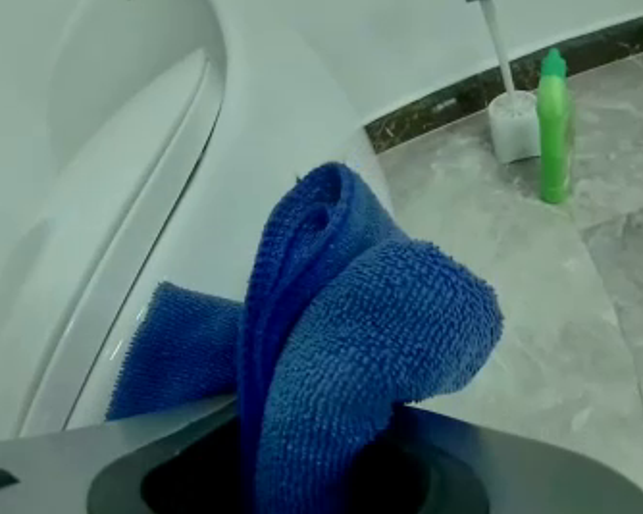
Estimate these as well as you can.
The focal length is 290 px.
Can you tell how far the spot at (434,199) is from the camera in centimetres? The spot at (434,199) sits about 55.5 cm away.
Is it the case that the spot at (268,501) is closer to the camera than the spot at (97,45)? Yes or no? yes
Estimate, in the real 3D scene, the distance from the spot at (131,91) to the spot at (434,199). I need it in centimetres. Somewhere around 54.0 cm.
Estimate, in the real 3D scene, the distance from the spot at (374,303) to the spot at (532,430). I need it in centimetres. Straight line: 38.3 cm.
does the camera sit more than 10 cm from the spot at (532,430)
Yes or no? yes
Quick one: depth of the spot at (374,303) in centimetres? Looks like 7.8 cm.
